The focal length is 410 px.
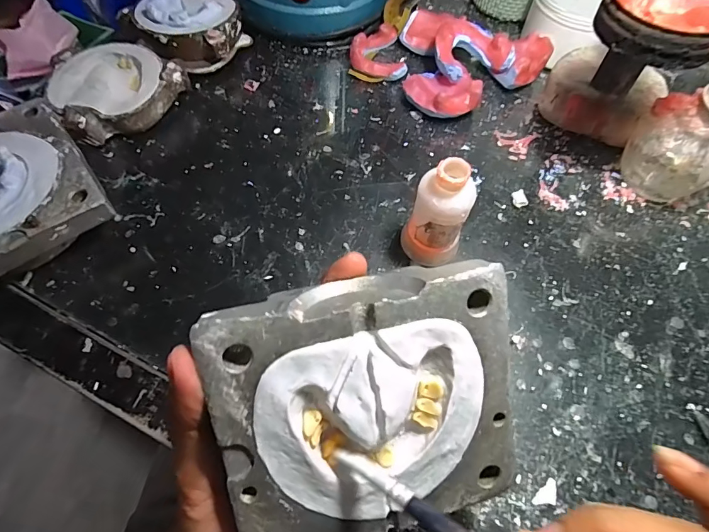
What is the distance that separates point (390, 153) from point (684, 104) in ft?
0.734

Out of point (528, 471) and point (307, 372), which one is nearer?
point (307, 372)

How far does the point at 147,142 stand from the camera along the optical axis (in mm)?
364

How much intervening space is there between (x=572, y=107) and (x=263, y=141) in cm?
27.6

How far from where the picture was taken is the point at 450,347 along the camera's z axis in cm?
17.2

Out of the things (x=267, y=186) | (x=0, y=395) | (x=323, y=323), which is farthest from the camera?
(x=0, y=395)

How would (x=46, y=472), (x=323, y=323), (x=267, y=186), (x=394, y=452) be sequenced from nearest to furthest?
1. (x=323, y=323)
2. (x=394, y=452)
3. (x=267, y=186)
4. (x=46, y=472)

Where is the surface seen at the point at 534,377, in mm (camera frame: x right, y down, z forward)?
(121, 75, 275)

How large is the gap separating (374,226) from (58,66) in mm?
310

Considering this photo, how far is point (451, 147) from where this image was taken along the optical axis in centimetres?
36.9

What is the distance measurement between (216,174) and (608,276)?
326 millimetres

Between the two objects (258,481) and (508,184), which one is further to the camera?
(508,184)

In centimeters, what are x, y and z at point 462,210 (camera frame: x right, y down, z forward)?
(6.7, -3.5, 25.6)

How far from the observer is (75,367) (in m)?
0.272

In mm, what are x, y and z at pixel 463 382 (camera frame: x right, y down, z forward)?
(47, 50, 176)

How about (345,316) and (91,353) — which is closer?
(345,316)

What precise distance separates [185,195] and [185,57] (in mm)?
146

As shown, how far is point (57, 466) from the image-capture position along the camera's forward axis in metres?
0.954

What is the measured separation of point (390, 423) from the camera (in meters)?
0.166

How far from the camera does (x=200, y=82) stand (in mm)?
394

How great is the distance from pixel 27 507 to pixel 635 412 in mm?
1198

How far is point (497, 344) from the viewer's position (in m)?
0.180

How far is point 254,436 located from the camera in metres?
0.161
